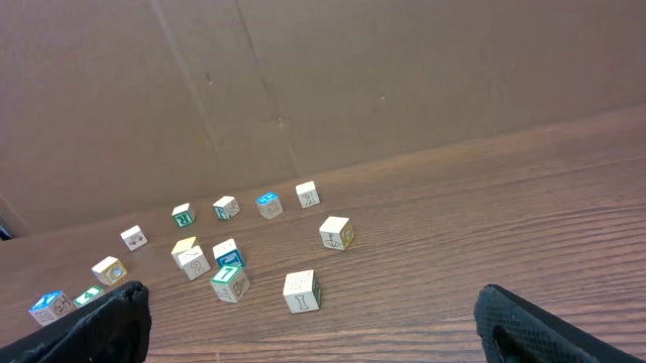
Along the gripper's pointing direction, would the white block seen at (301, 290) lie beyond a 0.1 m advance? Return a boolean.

True

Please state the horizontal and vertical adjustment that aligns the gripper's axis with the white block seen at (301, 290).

Left: 0.020 m, then down: 0.165 m.

